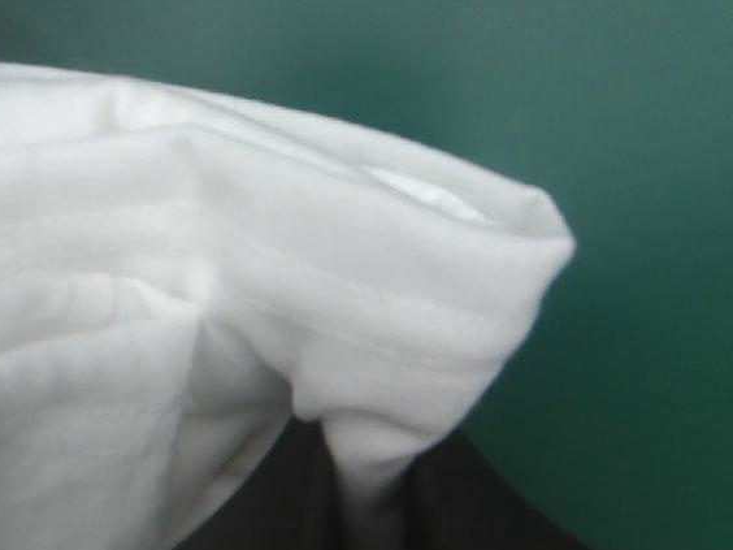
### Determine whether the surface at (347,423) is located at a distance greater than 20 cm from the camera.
nope

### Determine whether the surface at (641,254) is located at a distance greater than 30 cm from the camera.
nope

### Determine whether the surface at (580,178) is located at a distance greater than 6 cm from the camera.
yep

